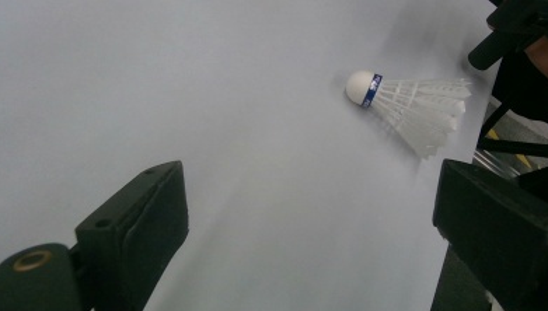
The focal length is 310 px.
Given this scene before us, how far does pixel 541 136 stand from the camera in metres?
1.399

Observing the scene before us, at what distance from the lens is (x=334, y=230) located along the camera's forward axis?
0.646 ft

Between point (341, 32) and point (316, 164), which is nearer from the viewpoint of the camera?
point (316, 164)

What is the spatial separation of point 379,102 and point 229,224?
0.141m

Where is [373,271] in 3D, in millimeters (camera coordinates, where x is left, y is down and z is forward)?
(-65, 75, 195)

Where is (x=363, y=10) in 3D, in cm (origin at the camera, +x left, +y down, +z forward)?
(-8.8, -14.3, 29.6)

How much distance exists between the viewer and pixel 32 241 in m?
0.145

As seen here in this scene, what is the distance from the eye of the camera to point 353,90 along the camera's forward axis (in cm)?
23.2

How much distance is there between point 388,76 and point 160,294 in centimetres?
24.5

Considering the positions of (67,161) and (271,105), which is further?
(271,105)

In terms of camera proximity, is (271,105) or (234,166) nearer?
(234,166)

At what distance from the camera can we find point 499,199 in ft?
0.231

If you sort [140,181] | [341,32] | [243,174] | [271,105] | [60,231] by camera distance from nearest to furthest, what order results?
[140,181]
[60,231]
[243,174]
[271,105]
[341,32]

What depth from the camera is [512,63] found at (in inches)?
13.57

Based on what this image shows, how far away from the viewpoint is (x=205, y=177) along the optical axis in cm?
18.4

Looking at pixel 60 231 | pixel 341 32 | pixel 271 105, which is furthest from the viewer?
pixel 341 32

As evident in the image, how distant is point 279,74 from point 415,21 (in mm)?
187

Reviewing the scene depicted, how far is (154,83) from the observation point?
0.644 ft

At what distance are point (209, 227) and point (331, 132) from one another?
0.113 meters

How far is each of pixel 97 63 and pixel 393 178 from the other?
21.7cm

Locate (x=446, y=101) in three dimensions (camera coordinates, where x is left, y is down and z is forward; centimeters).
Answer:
(-11.6, -3.6, 20.1)

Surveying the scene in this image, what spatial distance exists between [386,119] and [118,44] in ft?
0.646

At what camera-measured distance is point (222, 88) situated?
21.1 cm
